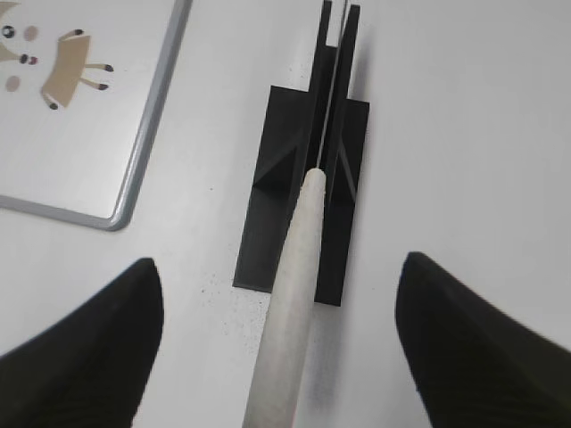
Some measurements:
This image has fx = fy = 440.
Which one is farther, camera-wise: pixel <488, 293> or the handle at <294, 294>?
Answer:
Pixel <488, 293>
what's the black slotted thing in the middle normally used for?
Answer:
It looks like a stand for holding up a long, thin item.
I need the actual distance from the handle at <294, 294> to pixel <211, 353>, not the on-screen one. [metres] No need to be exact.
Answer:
0.16 metres
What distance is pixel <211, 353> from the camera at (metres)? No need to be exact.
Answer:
0.31 metres
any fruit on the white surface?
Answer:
No, no fruit in view.
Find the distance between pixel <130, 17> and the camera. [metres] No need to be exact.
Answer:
0.35 metres
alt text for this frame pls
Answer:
A tool with a pale handle and thin metal shaft rests in a black stand on a white surface, between two dark gripper fingers.
